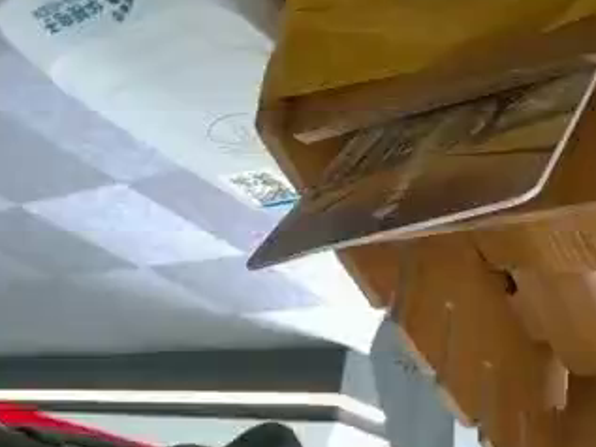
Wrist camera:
### Camera distance of the point at (484,305) (millimeters)? No need to be exact.
Approx. 239 millimeters

### For this photo, is the point at (335,169) or the point at (38,136) closer to the camera?
The point at (335,169)

### How far are the point at (568,254) and the point at (484,305) from each other (millimeters)? No need to be exact.
Approx. 33 millimeters

